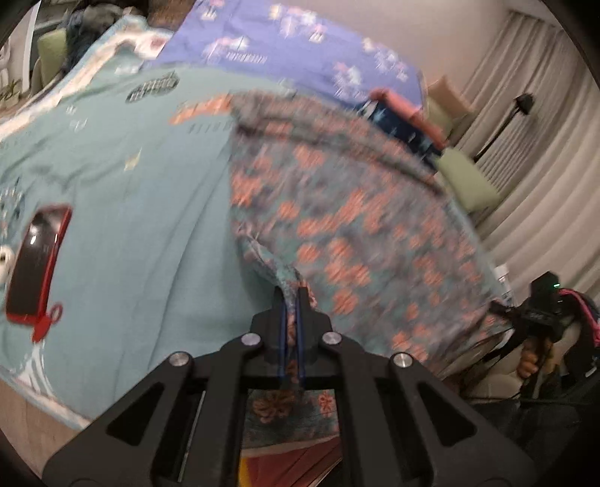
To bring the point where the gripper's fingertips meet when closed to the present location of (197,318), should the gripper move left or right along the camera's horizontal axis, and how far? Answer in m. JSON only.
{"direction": "left", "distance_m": 0.057}

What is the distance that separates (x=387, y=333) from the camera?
0.523ft

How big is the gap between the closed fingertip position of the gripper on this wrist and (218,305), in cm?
4.6

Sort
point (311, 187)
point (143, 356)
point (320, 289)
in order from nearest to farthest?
point (143, 356)
point (320, 289)
point (311, 187)

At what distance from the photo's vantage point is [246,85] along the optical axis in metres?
0.457

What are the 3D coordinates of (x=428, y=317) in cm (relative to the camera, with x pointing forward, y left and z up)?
(19.4, -14.1, -8.2)

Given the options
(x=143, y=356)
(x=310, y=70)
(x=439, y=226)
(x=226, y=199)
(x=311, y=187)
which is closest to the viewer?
(x=143, y=356)

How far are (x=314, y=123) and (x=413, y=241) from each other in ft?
0.854

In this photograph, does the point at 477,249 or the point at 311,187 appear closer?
the point at 311,187

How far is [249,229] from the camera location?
6.75 inches

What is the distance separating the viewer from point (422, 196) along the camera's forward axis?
362 mm

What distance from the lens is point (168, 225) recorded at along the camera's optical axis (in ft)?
0.564

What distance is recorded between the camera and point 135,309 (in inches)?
4.93

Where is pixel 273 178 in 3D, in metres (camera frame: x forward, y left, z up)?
(0.219, 0.016, 0.057)

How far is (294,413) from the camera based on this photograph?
82mm

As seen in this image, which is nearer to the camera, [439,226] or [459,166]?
[439,226]

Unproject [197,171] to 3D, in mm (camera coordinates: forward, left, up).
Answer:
(221, 96, 69)

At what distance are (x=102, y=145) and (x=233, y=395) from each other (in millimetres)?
432

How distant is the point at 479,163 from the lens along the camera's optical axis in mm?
1135

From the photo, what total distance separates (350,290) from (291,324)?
8.5cm

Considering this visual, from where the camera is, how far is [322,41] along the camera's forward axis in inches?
35.13

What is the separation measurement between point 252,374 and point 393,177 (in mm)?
369

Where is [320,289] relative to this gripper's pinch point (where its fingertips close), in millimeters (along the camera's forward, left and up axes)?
(29, -21, -2)

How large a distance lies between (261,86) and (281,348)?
0.565 meters

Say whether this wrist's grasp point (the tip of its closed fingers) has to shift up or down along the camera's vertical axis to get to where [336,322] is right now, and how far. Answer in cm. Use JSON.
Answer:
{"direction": "down", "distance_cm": 2.4}

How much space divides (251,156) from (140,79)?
600mm
